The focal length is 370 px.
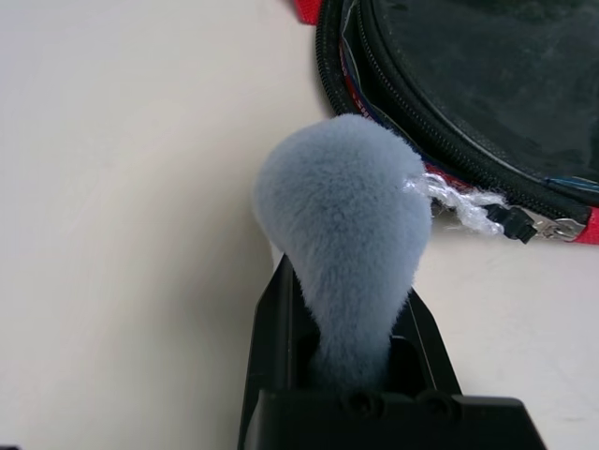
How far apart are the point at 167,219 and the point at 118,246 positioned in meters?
0.02

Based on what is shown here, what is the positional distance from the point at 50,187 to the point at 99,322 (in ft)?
0.20

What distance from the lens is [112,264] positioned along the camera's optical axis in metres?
0.14

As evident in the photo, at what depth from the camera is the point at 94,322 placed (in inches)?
5.38

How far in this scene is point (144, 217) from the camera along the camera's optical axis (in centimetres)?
14.7

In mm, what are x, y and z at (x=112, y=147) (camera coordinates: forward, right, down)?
(155, -79, -33)

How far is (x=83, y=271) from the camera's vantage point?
14.2 centimetres

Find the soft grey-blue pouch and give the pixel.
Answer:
(342,201)

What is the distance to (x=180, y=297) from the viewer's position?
0.454ft

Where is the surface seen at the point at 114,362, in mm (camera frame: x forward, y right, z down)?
(133, -67, 49)

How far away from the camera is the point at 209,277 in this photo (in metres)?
0.14

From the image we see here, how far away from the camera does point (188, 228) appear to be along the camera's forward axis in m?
0.14

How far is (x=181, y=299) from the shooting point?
0.453ft
